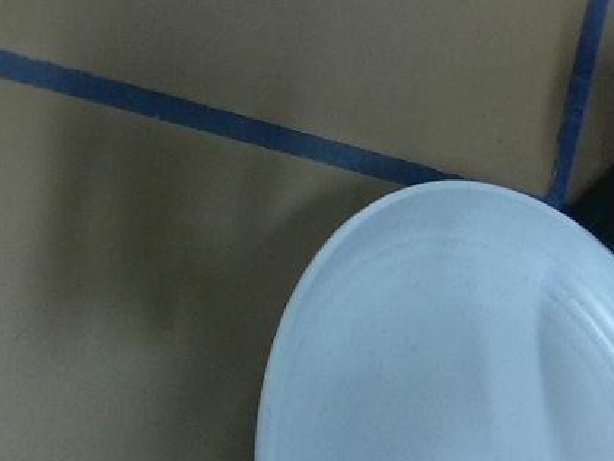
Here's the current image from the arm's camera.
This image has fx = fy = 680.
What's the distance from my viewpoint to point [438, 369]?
Approximately 9.3 in.
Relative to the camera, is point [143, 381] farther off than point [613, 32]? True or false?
False.
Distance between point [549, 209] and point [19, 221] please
Approximately 7.5 in.
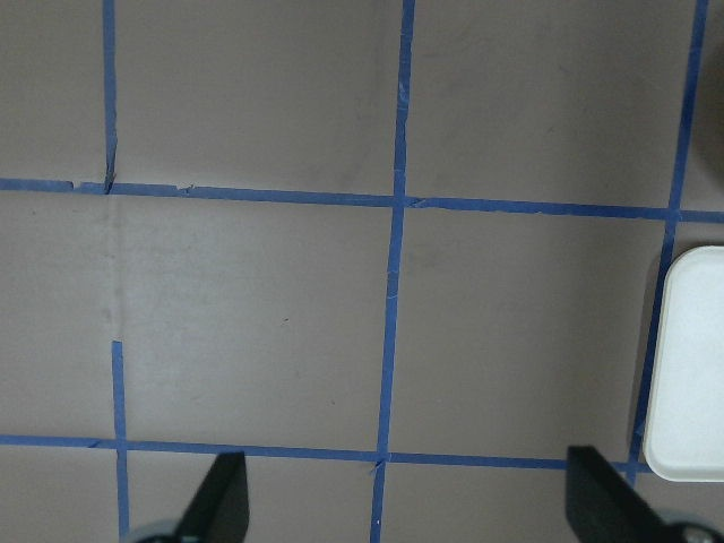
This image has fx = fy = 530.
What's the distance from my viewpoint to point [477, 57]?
Approximately 17.1 in.
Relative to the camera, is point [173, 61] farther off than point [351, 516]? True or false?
False.
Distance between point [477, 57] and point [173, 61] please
Approximately 9.9 in.
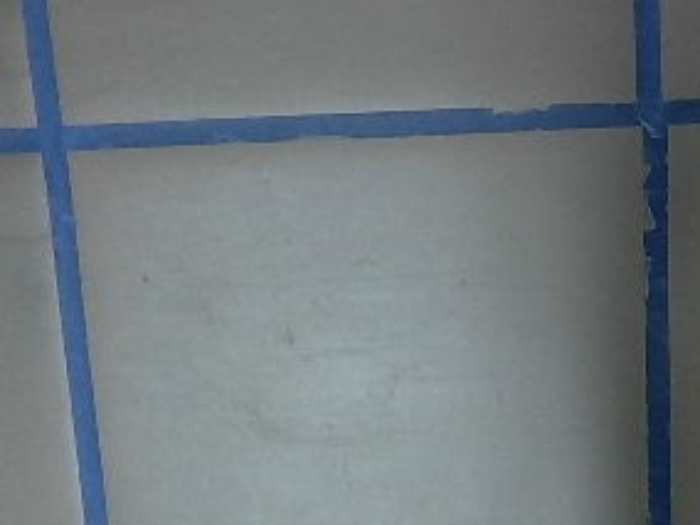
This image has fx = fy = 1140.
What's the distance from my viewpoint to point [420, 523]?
Approximately 19.1 in.
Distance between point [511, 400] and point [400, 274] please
Approximately 2.8 in.
